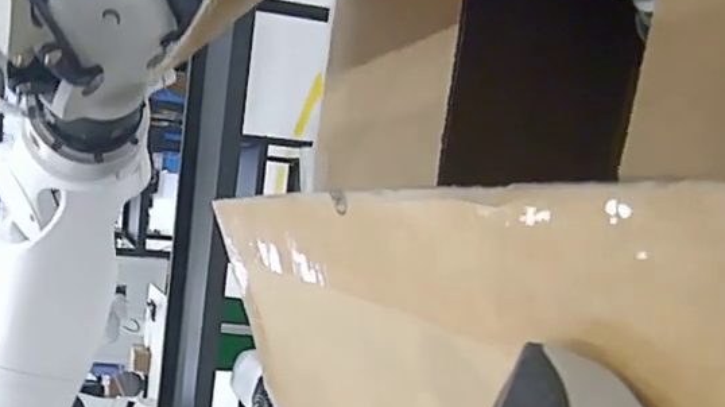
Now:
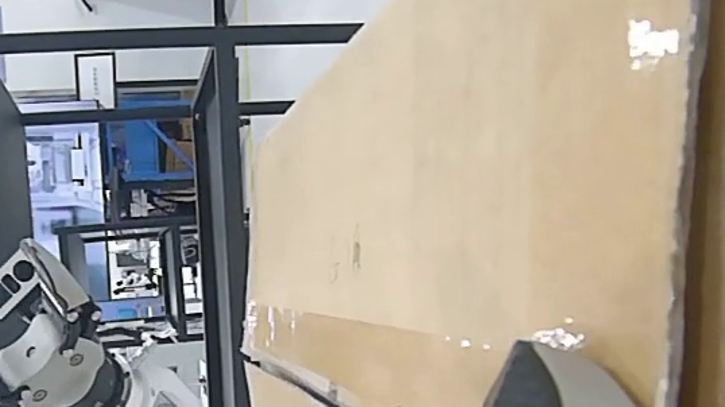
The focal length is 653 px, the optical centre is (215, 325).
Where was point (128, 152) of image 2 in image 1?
hidden
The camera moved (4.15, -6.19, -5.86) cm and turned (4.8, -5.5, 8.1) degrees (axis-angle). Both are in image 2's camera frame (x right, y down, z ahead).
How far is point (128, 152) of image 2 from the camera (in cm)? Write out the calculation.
Match in image 1: hidden, so can't triangulate
Depth by eye ≈ 364.9 cm
